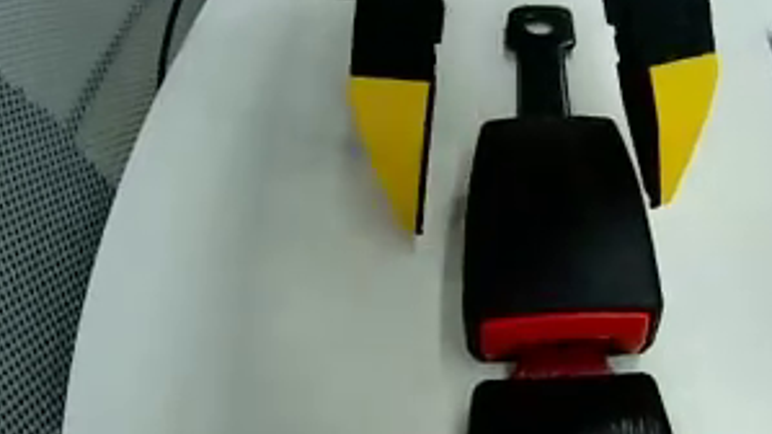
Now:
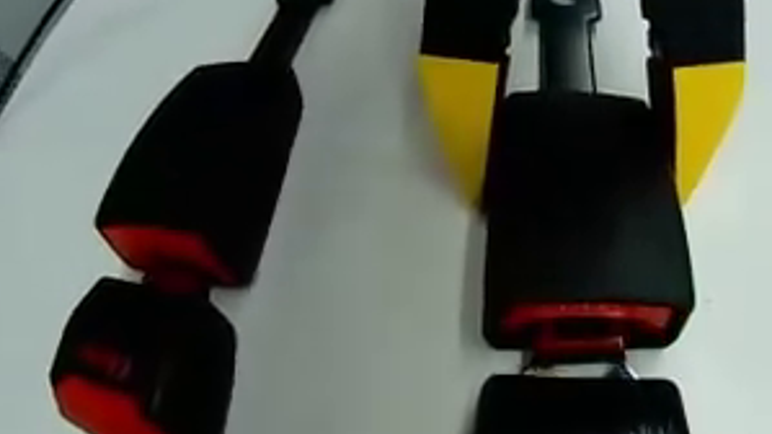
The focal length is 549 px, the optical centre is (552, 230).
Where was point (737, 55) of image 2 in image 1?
moved
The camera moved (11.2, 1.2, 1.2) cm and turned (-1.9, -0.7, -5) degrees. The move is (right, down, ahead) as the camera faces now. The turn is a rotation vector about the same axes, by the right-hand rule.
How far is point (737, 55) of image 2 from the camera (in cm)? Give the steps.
Match in image 1: it moved, so can't triangulate
Depth ≈ 13.9 cm
